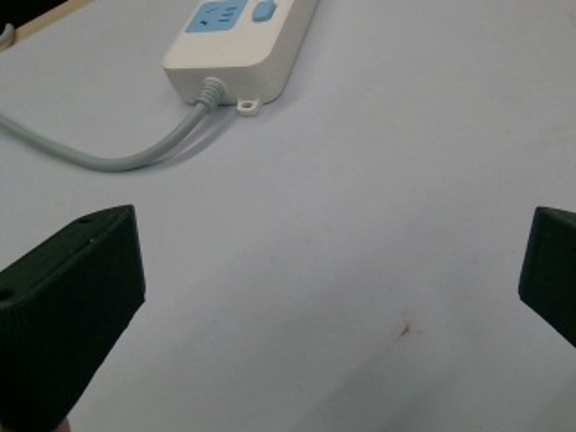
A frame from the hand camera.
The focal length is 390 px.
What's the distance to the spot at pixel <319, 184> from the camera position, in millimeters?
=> About 189 mm from the camera.
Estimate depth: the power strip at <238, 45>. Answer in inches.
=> About 8.7 in from the camera.
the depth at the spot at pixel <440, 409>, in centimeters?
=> Somewhere near 12.5 cm.
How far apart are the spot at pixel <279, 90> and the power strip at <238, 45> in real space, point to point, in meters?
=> Best guess: 0.034 m.
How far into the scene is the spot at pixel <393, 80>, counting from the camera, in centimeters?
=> I'd say 21.8 cm.
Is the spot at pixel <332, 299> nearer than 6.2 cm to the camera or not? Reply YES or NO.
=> NO
